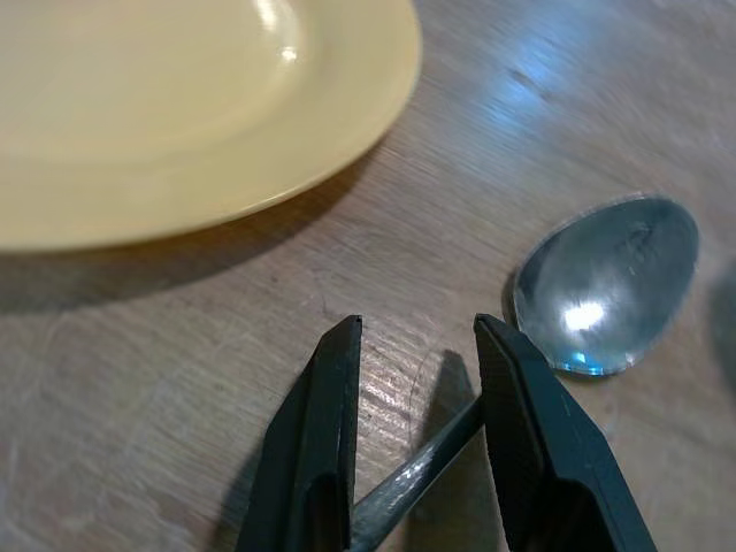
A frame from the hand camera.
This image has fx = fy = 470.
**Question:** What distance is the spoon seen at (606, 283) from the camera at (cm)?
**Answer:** 11.9cm

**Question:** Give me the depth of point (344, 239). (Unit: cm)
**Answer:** 12.0cm

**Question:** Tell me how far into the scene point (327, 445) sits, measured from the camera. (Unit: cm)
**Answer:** 6.7cm

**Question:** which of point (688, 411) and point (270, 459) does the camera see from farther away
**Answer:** Point (688, 411)

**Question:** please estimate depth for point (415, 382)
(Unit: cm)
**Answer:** 10.9cm

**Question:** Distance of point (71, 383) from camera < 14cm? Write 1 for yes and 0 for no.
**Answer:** 1

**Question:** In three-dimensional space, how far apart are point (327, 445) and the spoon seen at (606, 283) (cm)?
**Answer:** 8.7cm

